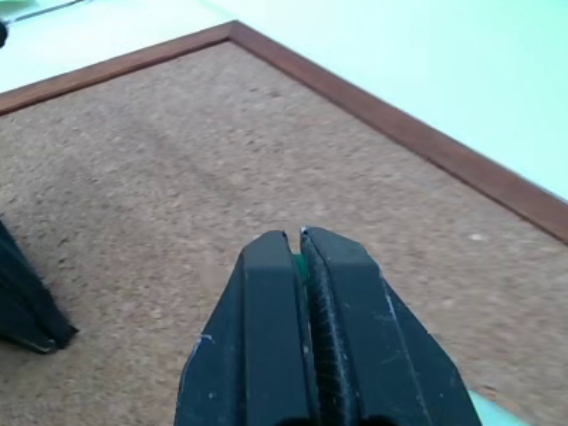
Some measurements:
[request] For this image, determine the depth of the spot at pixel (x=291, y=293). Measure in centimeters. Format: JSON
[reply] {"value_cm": 7.4}
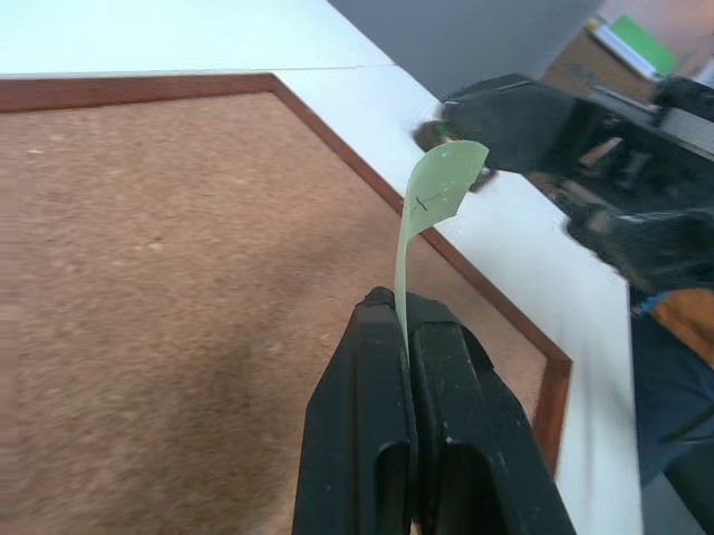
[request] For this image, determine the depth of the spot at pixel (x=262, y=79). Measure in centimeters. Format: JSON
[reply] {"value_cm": 30.3}
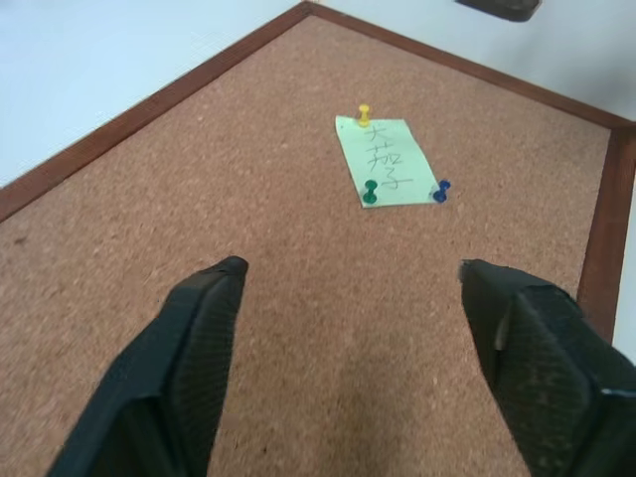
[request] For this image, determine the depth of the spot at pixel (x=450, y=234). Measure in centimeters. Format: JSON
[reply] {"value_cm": 21.0}
